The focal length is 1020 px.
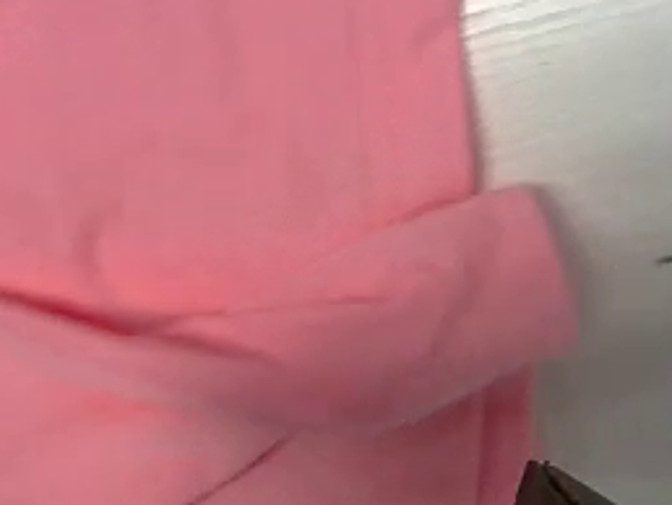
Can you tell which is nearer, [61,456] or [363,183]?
[363,183]

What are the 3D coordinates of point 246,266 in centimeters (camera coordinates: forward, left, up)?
(23.8, 2.1, -0.4)

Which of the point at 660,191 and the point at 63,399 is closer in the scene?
the point at 660,191

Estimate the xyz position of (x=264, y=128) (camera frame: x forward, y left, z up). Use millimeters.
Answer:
(230, 16, 27)

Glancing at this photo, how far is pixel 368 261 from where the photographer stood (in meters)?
0.229

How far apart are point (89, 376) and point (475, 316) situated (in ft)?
0.321

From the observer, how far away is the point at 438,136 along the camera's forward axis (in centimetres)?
22.0

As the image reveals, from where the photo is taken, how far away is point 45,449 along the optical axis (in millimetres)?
260

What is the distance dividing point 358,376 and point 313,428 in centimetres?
1.8

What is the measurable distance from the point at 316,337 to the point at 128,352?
0.048 meters

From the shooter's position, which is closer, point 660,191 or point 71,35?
point 660,191

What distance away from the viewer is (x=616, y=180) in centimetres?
21.7

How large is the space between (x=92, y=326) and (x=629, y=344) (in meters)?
0.127

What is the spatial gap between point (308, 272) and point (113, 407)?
0.063 metres

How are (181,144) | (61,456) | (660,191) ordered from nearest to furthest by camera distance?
(660,191) < (181,144) < (61,456)

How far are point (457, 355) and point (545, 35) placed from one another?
0.230 ft

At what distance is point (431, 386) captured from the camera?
0.763 feet

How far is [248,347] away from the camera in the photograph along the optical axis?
0.792ft

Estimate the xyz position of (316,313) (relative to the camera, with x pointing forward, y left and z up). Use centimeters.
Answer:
(23.6, 0.5, -1.4)

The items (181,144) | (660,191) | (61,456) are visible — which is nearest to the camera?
(660,191)

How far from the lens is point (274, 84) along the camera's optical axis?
22.8 cm

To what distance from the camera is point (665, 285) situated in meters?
0.219

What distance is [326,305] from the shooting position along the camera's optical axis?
0.234 meters
